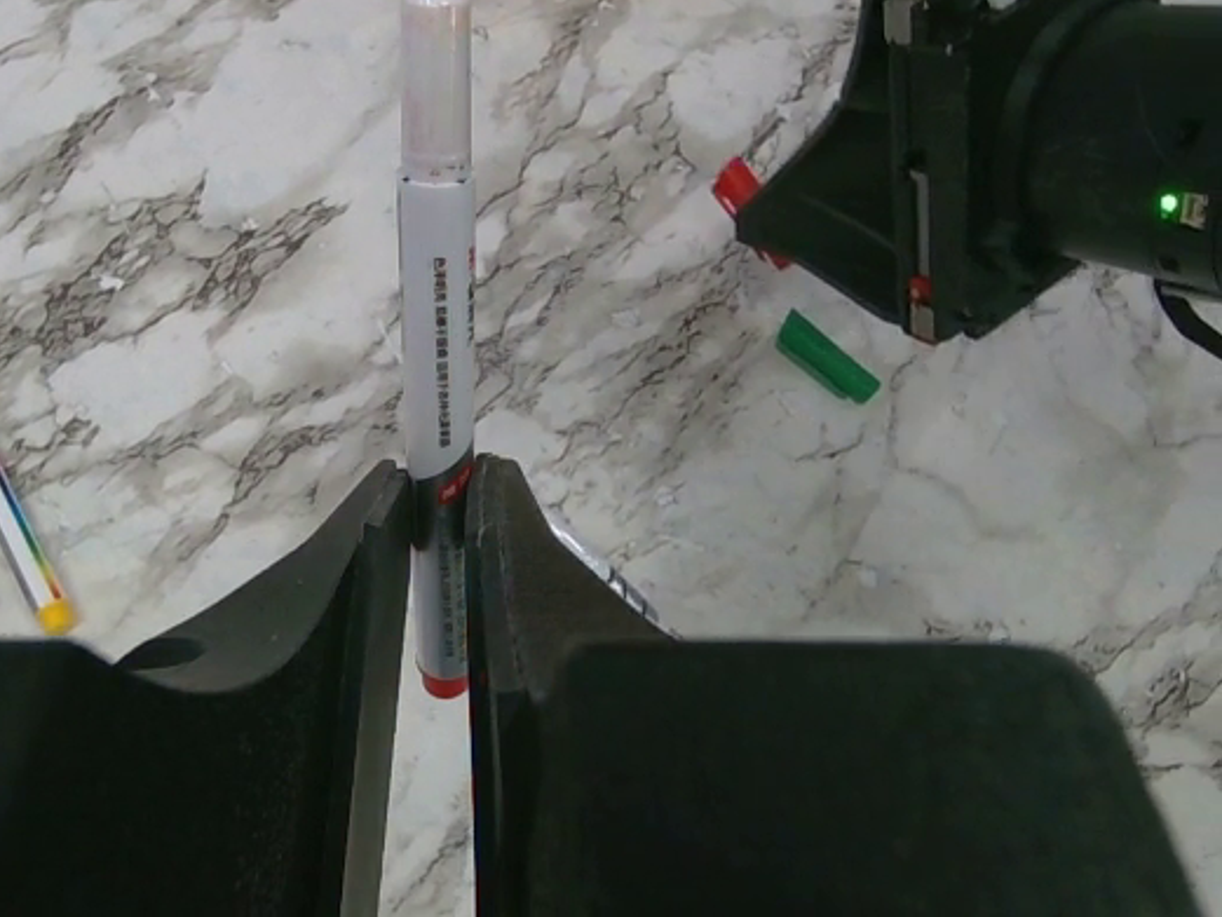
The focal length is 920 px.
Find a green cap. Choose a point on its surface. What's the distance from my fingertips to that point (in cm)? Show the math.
Where the fingertips would meet: pixel (440, 480), depth ≈ 14.9 cm
Green cap: pixel (808, 348), depth ≈ 33.5 cm
Ahead = object depth - fingertip depth = 33.5 - 14.9 = 18.6 cm
Right of the fingertips ≈ 12.5 cm
Down from the fingertips ≈ -2.5 cm
Total distance = sqrt(ahead^2 + right^2 + down^2) = sqrt(18.6^2 + 12.5^2 + (-2.5)^2) = 22.5 cm
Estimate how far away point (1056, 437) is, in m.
0.334
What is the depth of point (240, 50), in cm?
38.4
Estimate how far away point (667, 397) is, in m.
0.333
